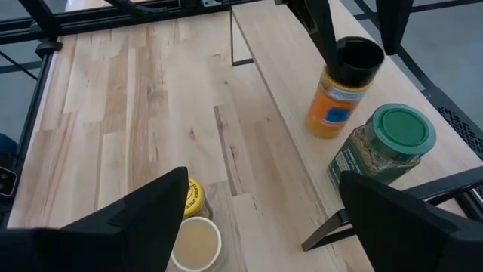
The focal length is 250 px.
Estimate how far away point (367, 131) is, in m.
0.189
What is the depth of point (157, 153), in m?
0.456
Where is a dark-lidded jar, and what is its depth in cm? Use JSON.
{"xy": [385, 147], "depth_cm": 17.6}
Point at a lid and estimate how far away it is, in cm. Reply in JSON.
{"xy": [400, 128], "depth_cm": 17.7}
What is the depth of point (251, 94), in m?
0.527
